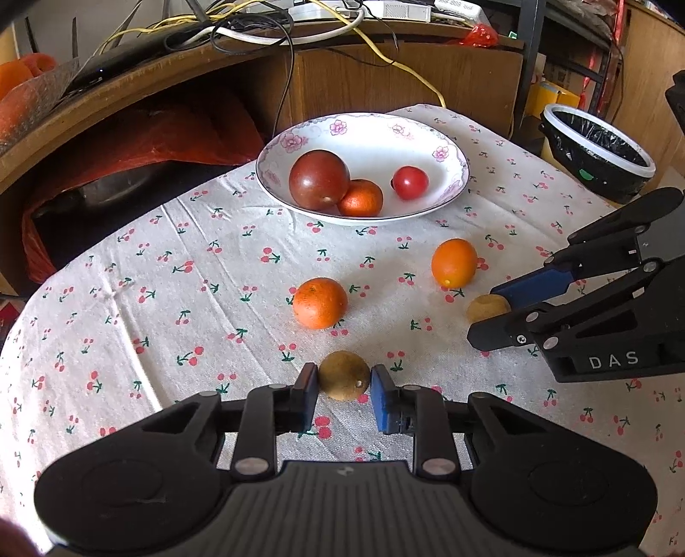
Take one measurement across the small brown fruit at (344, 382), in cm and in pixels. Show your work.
Physical size ≈ 2.5 cm
Edges: (344, 350), (344, 401)
Size in the image = 401 − 350 = 51 px
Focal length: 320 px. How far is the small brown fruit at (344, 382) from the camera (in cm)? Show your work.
Distance from the camera = focal length × physical size ÷ size in the image = 320 × 2.5 ÷ 51 = 15.7 cm
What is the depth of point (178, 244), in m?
0.23
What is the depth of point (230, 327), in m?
0.19
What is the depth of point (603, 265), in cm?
13.2
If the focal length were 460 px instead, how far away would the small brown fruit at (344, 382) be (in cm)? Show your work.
Distance from the camera = focal length × physical size ÷ size in the image = 460 × 2.5 ÷ 51 = 22.5 cm
